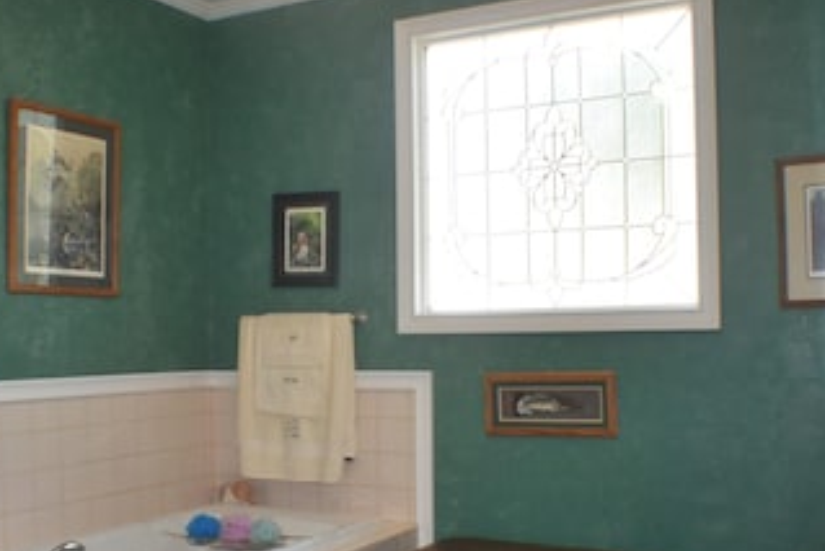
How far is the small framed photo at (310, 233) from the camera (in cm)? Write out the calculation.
Endpoints: (305, 191), (305, 287)
Real size ≈ 39.5 cm
Size in pixels = 287 − 191 = 96 px
Focal length ≈ 970 px
Distance = focal length × real size ÷ size in pixels = 970 × 39.5 ÷ 96 = 399.1 cm
